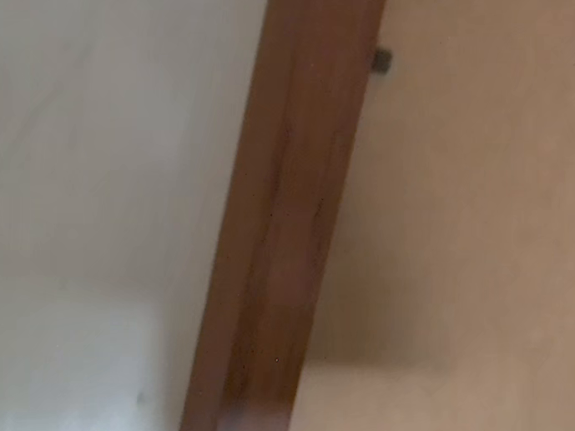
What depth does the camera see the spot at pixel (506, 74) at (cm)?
12.8
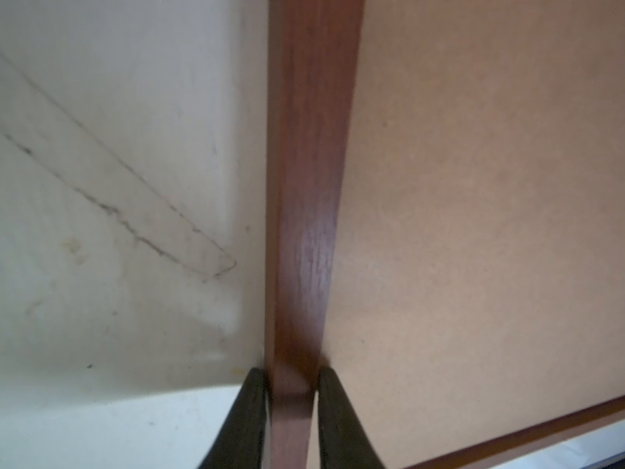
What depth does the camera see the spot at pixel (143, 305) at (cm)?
7.1
